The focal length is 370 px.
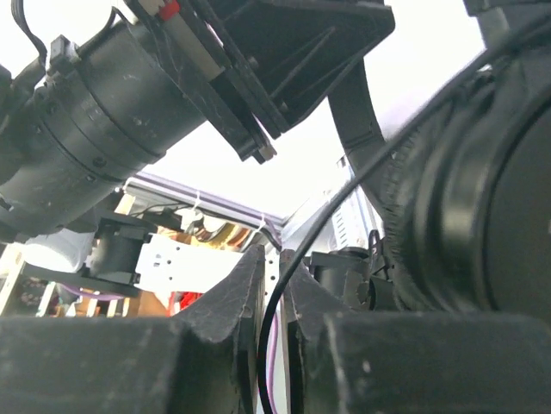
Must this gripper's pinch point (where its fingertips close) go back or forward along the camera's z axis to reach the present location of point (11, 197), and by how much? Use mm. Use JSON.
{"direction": "forward", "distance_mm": 23}

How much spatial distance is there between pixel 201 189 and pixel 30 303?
3.256 meters

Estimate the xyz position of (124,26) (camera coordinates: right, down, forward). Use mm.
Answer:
(-61, -73, 152)

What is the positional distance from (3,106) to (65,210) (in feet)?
0.172

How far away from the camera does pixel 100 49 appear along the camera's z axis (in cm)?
15.4

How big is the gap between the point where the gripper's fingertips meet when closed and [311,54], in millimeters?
96

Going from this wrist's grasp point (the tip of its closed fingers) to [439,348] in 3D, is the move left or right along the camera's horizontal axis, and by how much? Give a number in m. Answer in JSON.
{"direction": "right", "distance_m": 0.017}

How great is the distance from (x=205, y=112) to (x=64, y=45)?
0.068 metres

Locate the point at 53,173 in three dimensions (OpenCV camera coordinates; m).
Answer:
(-0.100, -0.015, 0.167)

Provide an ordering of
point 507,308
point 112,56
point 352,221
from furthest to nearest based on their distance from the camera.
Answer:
point 352,221 > point 112,56 > point 507,308

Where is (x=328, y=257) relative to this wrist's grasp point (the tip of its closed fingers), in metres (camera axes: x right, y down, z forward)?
(0.059, 0.034, 0.251)

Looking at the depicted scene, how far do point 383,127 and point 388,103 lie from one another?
0.158 ft

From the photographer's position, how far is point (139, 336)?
0.034m

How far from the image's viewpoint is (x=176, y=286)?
0.426 meters

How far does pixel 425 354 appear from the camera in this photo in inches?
1.27

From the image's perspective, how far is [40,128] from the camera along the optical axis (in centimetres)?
16.1

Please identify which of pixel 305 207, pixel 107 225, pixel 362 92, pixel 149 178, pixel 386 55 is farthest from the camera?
pixel 305 207

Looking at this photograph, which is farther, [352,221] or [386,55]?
[352,221]

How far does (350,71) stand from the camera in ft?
0.638

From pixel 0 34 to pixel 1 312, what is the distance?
11.130 feet

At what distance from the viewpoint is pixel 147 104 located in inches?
6.13

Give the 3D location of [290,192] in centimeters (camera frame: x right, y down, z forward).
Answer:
(3.1, -2.9, 76.3)

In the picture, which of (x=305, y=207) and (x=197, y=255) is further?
(x=305, y=207)

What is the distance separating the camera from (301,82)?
0.596ft

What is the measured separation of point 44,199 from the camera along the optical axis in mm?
174

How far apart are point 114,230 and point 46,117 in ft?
0.977

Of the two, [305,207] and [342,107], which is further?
[305,207]
